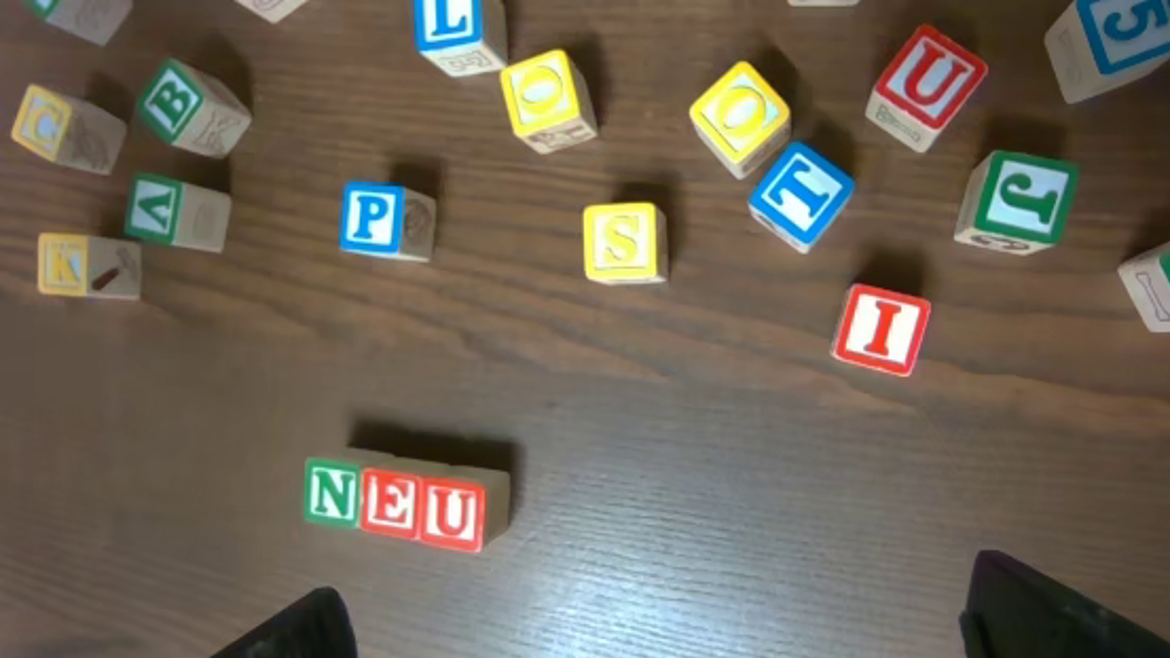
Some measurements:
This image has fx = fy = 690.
Prompt: How about the block at pixel (931, 77), does it exceed 6.7 cm across? Write 1 for yes and 0 for no.
Response: 0

Prompt: is the yellow-topped cube at pixel (623, 225) thinner than 7 cm across
Write 1 for yes and 0 for no.
Response: 1

Prompt: Which would the camera see as farther away: the wooden cube at pixel (193, 113) or the block at pixel (931, 77)?
Response: wooden cube

Prompt: Estimate the distance from the camera to the yellow-topped cube at pixel (623, 225). Report lengths in centimetres.
Response: 27.9

